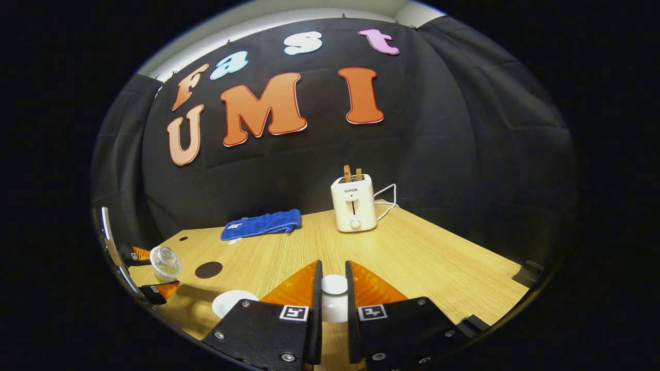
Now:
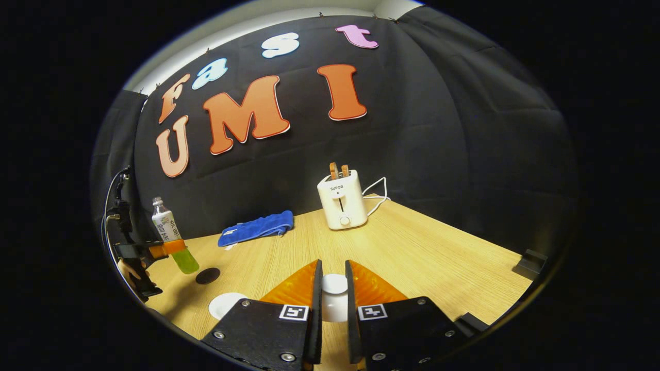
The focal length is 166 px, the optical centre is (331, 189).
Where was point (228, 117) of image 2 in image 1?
[244, 110]
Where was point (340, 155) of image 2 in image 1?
[352, 158]
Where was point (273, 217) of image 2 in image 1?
[281, 214]
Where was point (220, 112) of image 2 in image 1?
[237, 104]
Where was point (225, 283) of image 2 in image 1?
[228, 278]
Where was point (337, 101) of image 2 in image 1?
[356, 104]
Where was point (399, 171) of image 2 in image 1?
[409, 179]
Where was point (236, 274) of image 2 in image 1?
[240, 270]
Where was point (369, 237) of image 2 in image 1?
[378, 242]
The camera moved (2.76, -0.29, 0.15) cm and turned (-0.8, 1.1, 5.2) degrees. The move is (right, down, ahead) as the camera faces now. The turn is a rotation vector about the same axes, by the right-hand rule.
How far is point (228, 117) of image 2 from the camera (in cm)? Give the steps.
In image 1: (244, 110)
Lens distortion: too large to triangulate
Estimated depth ≈ 52.8 cm
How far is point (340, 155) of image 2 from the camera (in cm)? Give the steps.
In image 1: (352, 158)
Lens distortion: small
Corrected for the turn = (352, 158) rotated by (0.8, -1.1, -5.2) degrees = (346, 154)
Disparity in x = 346 − 340 = 6 px, too small to triangulate
Estimated depth ≈ 63.3 cm
